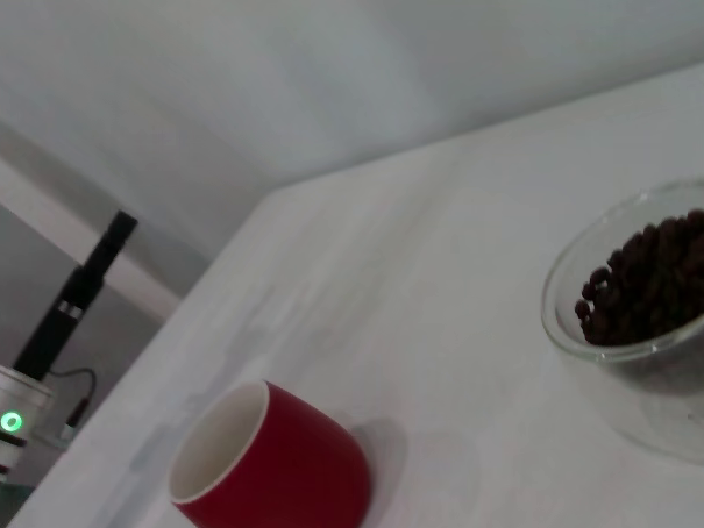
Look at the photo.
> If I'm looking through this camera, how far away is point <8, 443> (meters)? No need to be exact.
approx. 0.57 m
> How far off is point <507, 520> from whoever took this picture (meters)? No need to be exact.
approx. 0.32 m
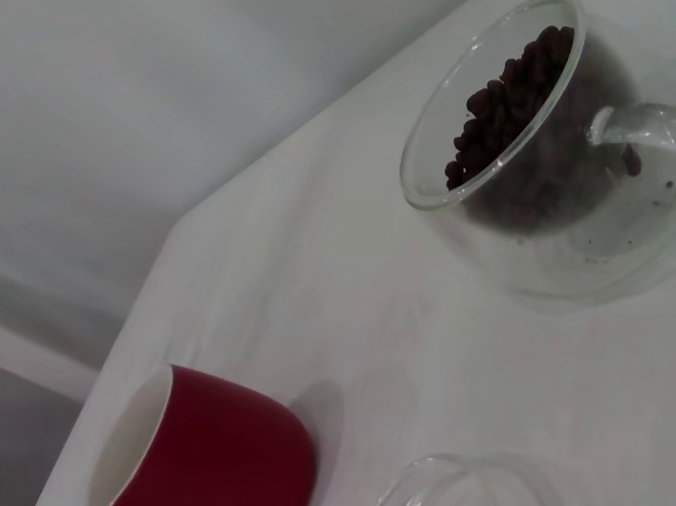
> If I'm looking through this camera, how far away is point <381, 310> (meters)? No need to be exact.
approx. 0.41 m
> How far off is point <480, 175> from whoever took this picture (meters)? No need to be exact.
approx. 0.24 m
